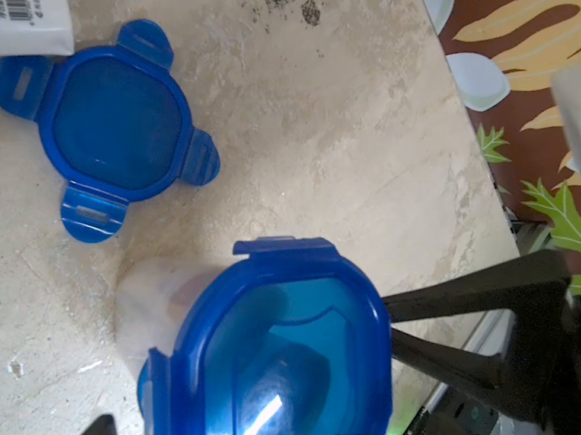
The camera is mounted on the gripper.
nearer of point column 102, row 50 and point column 479, row 139: point column 102, row 50
point column 102, row 50 ↔ point column 310, row 385 distance (cm): 20.5
point column 245, row 370 depth (cm): 11.9
camera-to-point column 310, row 385 distance (cm): 13.2
depth at point column 370, row 92 (cm): 35.1
distance from camera to point column 387, row 163 (cm): 36.1
point column 385, row 163 z-depth (cm): 35.9
